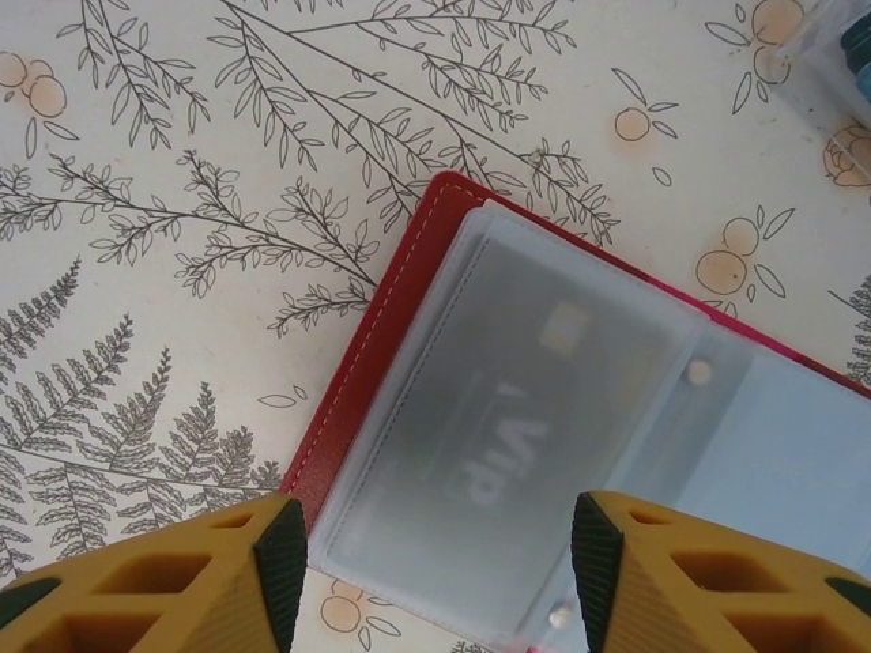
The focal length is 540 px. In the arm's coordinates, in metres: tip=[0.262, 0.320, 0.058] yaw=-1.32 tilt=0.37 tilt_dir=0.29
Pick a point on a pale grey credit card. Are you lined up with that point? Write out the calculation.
Pale grey credit card: pixel (512, 408)
Going straight down, the gripper lands at: (442, 455)
Error right in the picture ≈ 0.017 m
Error up in the picture ≈ 0.012 m
Picture right, in the arm's axes = (cos(yaw), sin(yaw)) = (cos(-1.32), sin(-1.32)) = (0.248, -0.969)
Picture up, in the arm's axes = (-sin(yaw), cos(yaw)) = (0.969, 0.248)
Move = error right × picture right + error up × picture up = 0.017 × (0.248, -0.969) + 0.012 × (0.969, 0.248) = (0.016, -0.013) m
New position = tip + move = (0.262, 0.320) + (0.016, -0.013) = (0.278, 0.307) m
Distance to move = √(0.016² + (-0.013)²) = 0.021 m
Lined up (within 0.02 m)? 0.021 ≥ 0.02, so no
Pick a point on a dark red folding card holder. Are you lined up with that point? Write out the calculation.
Dark red folding card holder: pixel (365, 374)
Going straight down, the gripper lands at: (442, 455)
Error right in the picture ≈ -0.019 m
Error up in the picture ≈ 0.019 m
Picture right, in the arm's axes = (cos(yaw), sin(yaw)) = (cos(-1.32), sin(-1.32)) = (0.248, -0.969)
Picture up, in the arm's axes = (-sin(yaw), cos(yaw)) = (0.969, 0.248)
Move = error right × picture right + error up × picture up = -0.019 × (0.248, -0.969) + 0.019 × (0.969, 0.248) = (0.014, 0.023) m
New position = tip + move = (0.262, 0.320) + (0.014, 0.023) = (0.276, 0.343) m
Distance to move = √(0.014² + 0.023²) = 0.027 m
Lined up (within 0.02 m)? 0.027 ≥ 0.02, so no
